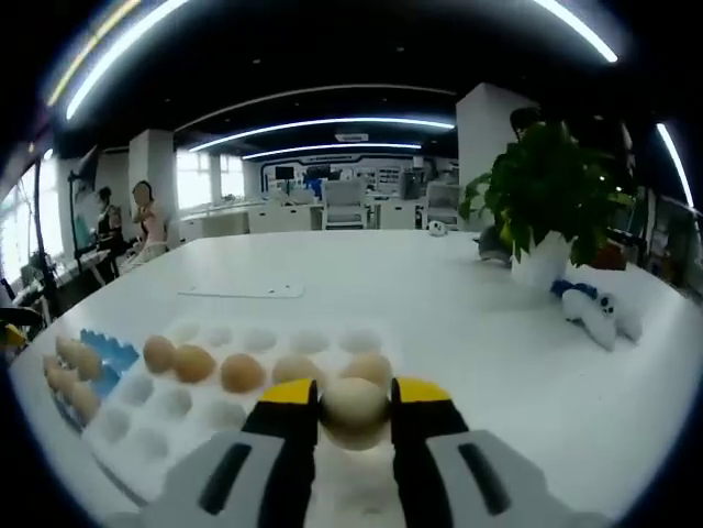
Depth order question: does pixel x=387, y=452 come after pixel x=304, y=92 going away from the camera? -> no
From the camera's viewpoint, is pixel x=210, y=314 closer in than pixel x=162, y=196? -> yes
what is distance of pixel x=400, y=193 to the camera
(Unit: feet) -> Around 9.8 feet.
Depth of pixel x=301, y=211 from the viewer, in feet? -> It's roughly 8.0 feet from the lens.
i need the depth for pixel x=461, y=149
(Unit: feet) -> Roughly 9.5 feet.
